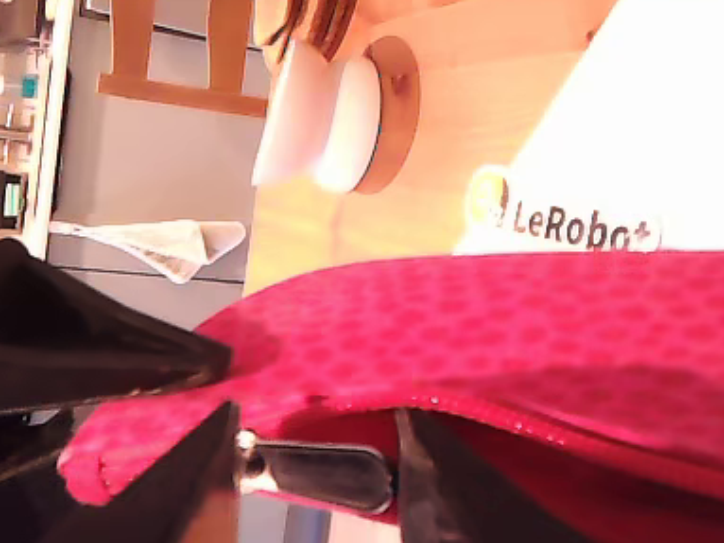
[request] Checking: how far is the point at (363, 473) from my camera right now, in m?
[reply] 0.132 m.
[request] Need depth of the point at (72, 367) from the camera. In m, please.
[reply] 0.178 m.
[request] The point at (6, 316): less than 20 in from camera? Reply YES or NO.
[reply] YES.
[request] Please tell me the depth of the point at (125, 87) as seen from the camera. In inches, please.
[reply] 43.7 in.
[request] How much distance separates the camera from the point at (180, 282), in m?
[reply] 2.081 m.
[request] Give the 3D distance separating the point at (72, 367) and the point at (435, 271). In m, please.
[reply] 0.083 m.
